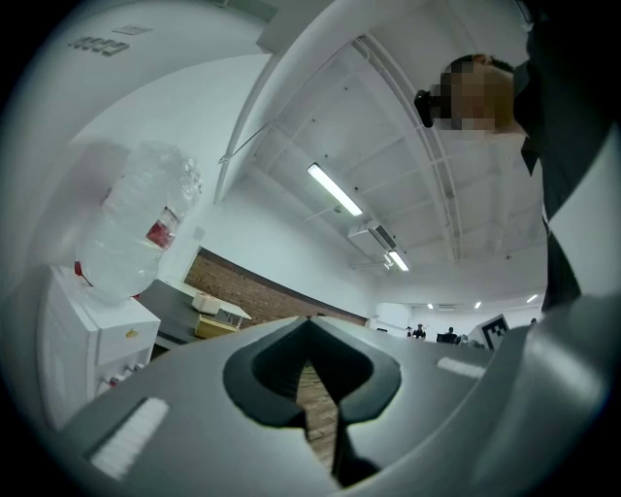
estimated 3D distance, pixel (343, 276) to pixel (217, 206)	12 feet
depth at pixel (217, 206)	8 feet
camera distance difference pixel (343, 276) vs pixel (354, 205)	6 feet
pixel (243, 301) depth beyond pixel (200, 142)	6 feet
